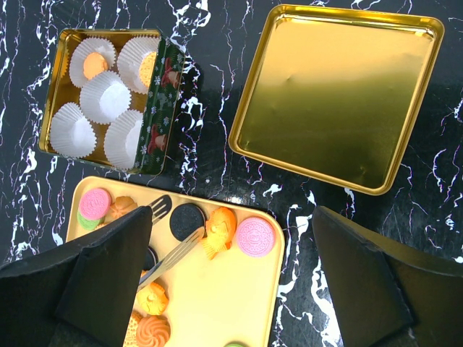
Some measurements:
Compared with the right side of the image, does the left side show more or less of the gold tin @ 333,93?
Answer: less
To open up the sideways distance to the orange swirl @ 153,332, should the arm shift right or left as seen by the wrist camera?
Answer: right
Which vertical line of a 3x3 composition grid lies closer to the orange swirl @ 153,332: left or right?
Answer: left
